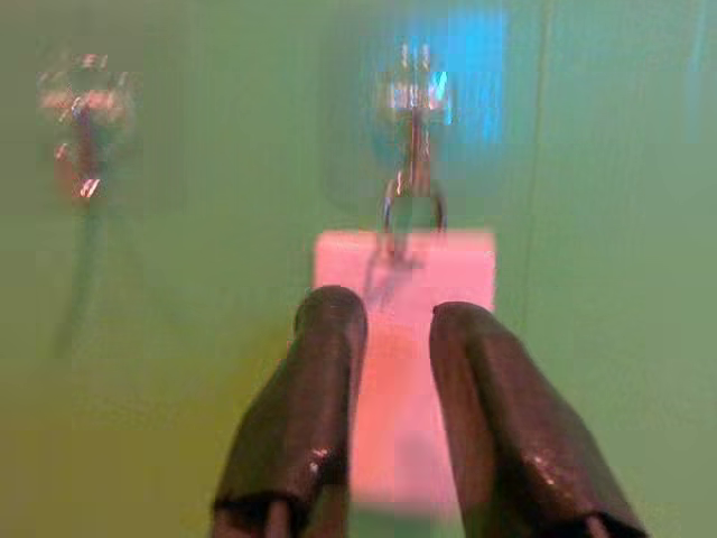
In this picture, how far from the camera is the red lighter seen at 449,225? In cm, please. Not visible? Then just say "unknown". unknown
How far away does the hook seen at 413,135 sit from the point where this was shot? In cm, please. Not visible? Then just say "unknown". 13.4 cm.
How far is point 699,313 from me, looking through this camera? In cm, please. Maybe 15.2 cm.
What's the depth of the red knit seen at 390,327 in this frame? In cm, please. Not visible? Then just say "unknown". unknown
